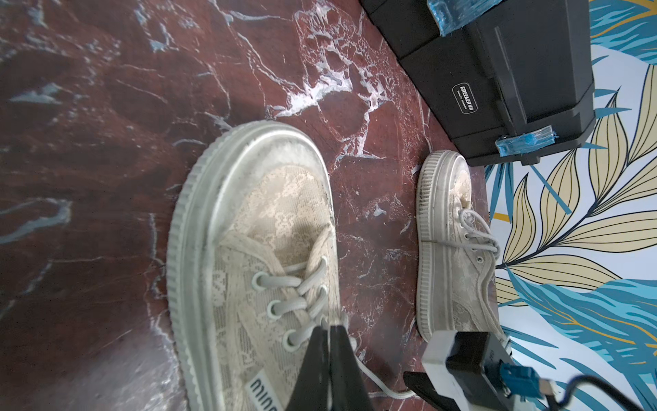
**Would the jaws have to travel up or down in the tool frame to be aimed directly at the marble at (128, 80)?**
Up

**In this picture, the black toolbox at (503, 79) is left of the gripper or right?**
Right

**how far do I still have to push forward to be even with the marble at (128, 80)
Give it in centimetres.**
Roughly 7.9 centimetres

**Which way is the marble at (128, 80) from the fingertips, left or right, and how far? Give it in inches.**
Left by 4.3 inches

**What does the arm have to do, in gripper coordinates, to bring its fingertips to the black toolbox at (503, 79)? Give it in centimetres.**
Right by 22.7 centimetres, up by 8.9 centimetres, forward by 27.1 centimetres

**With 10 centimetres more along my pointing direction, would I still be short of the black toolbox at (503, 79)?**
Yep

